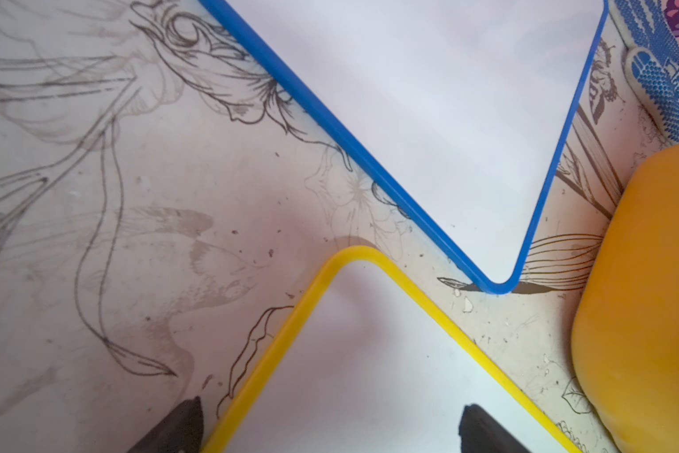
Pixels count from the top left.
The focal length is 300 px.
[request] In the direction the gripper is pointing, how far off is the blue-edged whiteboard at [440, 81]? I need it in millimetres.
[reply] 110
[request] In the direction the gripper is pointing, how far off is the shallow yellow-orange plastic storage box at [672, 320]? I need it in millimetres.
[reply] 48
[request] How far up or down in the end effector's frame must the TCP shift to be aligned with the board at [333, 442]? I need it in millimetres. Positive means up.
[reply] -22
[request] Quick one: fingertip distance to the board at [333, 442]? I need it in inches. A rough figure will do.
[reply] 1
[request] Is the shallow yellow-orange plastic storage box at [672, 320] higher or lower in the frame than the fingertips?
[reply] Higher
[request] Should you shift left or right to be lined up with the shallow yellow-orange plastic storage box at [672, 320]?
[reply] right
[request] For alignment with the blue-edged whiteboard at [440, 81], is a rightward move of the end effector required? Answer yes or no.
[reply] Yes
